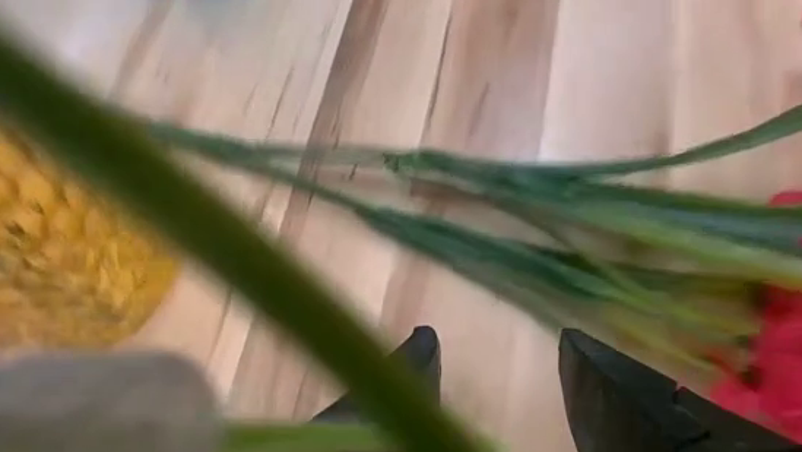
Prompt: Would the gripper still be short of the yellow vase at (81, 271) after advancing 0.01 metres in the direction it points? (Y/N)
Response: Y

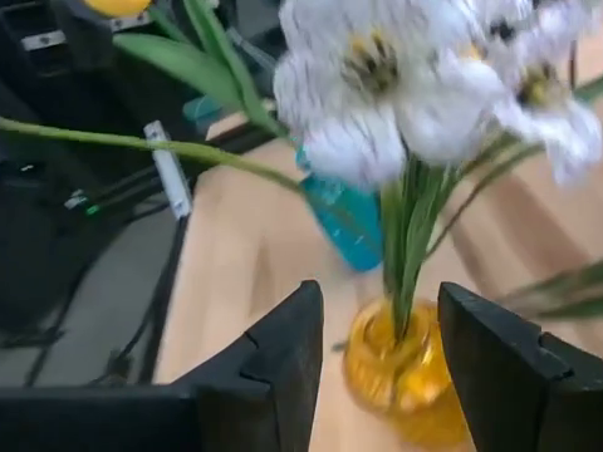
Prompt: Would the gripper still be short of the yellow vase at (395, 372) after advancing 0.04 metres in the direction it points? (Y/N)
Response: Y

